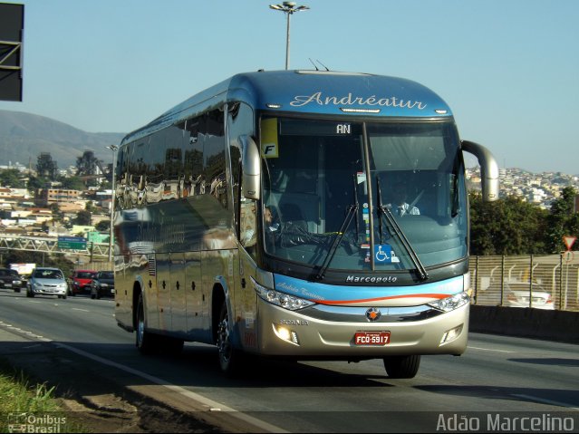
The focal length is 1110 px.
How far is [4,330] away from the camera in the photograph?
81.8 feet

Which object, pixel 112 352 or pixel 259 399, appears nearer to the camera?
pixel 259 399

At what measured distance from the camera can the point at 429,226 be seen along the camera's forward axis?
12.3m

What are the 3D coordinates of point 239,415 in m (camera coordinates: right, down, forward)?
(-0.46, 1.81, 10.11)

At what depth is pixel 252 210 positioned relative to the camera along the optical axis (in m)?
12.3

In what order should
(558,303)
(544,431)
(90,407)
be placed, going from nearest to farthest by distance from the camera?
(544,431)
(90,407)
(558,303)

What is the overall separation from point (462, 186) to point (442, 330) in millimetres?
1691

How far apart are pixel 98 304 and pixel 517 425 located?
36234mm

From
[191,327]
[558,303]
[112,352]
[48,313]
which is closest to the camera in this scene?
[191,327]

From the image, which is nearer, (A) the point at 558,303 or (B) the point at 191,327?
(B) the point at 191,327

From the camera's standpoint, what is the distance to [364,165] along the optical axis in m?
12.3

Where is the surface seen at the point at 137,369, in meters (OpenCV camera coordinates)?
(-2.11, 2.11, 15.34)

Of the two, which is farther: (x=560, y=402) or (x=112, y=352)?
(x=112, y=352)

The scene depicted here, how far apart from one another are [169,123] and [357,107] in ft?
17.3

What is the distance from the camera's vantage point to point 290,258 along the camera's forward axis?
11.9 m

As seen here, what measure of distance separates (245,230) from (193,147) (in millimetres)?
3172

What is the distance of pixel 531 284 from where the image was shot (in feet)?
98.2

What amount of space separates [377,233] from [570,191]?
64.3 metres

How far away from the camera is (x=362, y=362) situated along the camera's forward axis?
16640 millimetres

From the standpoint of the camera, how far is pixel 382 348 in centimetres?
1195

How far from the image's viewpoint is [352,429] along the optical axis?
31.1ft

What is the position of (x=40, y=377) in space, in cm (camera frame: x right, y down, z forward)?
(-324, 209, 1438)

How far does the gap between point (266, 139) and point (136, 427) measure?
3.87 meters
